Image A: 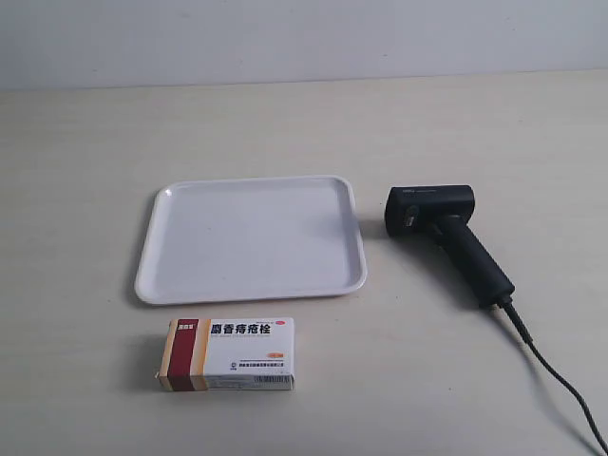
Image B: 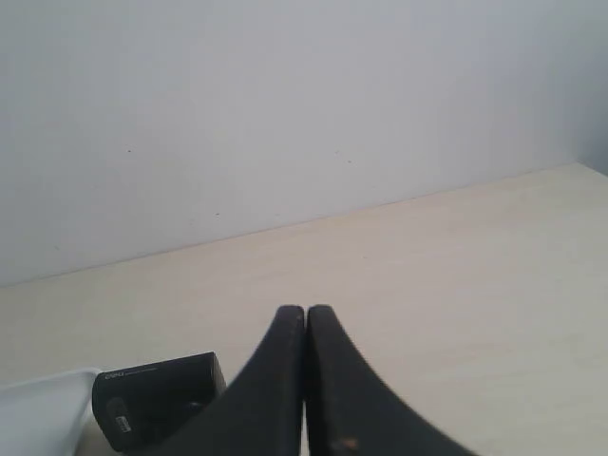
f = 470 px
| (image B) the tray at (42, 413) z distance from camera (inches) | 17.5 |
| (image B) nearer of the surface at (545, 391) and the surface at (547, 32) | surface at (545, 391) |
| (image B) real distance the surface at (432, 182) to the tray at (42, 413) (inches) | 21.5 |
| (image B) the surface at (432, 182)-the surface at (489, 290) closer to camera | surface at (489, 290) |
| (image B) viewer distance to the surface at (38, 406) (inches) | 17.9 |
